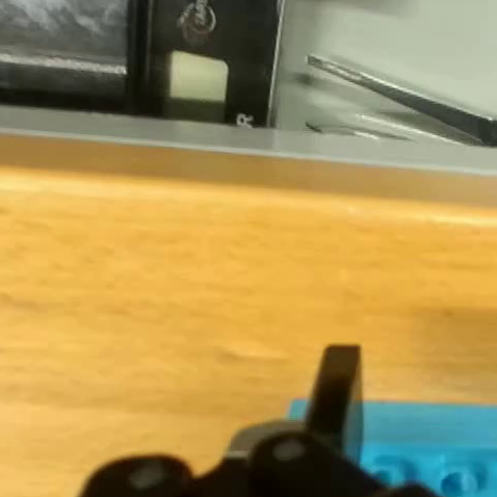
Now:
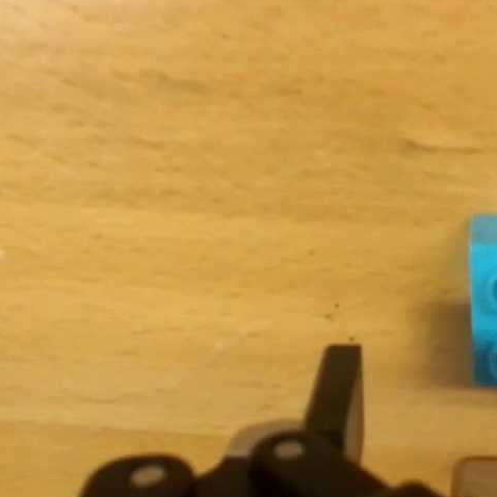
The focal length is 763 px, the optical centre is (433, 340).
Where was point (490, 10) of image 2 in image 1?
[289, 257]
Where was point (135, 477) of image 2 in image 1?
on the gripper
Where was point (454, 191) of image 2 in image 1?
[268, 392]
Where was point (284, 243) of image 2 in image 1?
[119, 430]
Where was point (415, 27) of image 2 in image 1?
[227, 267]
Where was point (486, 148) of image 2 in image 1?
[293, 359]
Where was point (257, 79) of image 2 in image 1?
[90, 301]
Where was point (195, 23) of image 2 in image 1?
[34, 257]
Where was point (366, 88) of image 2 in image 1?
[187, 311]
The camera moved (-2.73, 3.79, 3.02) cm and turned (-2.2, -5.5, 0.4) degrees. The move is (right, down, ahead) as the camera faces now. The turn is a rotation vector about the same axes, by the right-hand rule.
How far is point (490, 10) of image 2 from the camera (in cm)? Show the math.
In image 1: (289, 257)
Lens distortion: small
Corrected for the turn = (289, 257) rotated by (2.2, 5.5, -0.4) degrees = (363, 229)
Disparity in y = 229 - 10 = 219 px
Pixels from centre = 229 - 340 = -111 px
Depth = (focal length · move down - pixels from centre · move ahead) / disparity = (763 · 3.79 - (-111) · 3.02) / 219 = (2891.77 - (-335.22)) / 219 = 3226.99 / 219 = 14.7 cm
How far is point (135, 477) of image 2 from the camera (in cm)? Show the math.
In image 1: it moves with the camera, so can't triangulate
Estimated depth ≈ 10.4 cm
